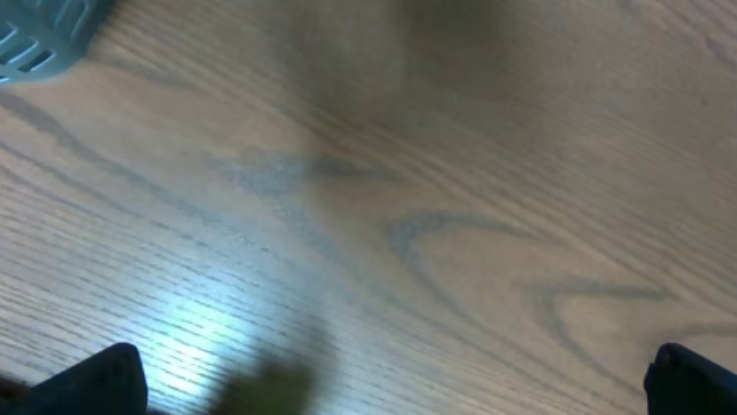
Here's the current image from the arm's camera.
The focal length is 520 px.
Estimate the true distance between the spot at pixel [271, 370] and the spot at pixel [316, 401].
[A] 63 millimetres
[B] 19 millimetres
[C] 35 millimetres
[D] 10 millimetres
C
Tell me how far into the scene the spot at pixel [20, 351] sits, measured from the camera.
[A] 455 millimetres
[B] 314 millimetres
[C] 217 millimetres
B
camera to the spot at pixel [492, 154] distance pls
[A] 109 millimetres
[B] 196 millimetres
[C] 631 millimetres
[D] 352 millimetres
D
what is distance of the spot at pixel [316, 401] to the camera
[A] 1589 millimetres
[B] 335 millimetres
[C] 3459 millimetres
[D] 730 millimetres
B
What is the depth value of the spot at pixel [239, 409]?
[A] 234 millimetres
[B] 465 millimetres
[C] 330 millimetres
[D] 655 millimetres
C
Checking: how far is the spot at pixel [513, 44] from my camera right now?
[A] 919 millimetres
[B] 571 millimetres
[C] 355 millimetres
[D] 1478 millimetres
C
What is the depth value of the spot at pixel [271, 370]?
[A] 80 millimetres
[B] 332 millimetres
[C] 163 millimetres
B
